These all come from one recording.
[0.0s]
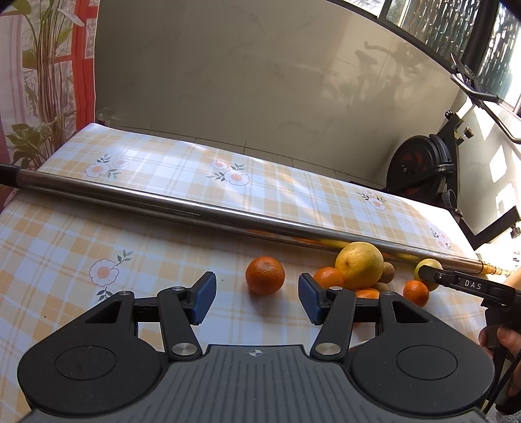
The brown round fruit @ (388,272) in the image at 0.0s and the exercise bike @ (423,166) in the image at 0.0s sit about 1085 mm from each other.
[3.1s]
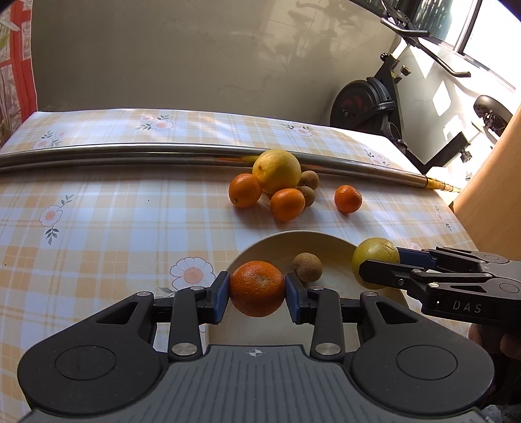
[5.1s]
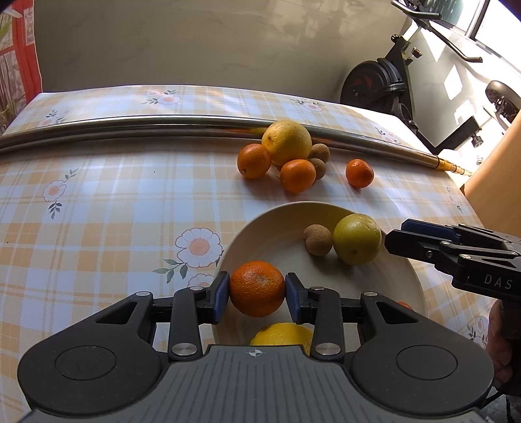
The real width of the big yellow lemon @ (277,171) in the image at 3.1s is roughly 54 mm.
